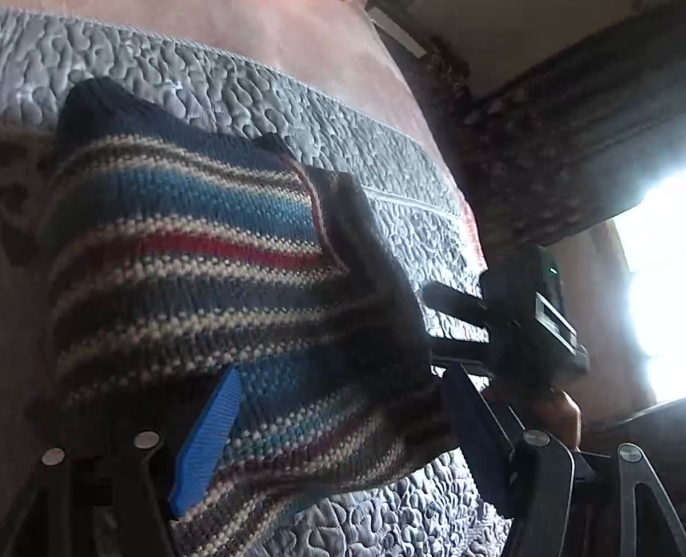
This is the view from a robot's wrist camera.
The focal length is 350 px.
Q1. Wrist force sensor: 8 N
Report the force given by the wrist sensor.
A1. The wrist sensor gives a force of 8 N.

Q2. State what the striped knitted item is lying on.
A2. A grey quilted cover

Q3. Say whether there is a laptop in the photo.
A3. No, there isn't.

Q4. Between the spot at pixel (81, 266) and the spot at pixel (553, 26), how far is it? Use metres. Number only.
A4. 2.603

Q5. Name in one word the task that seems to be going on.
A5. Folding

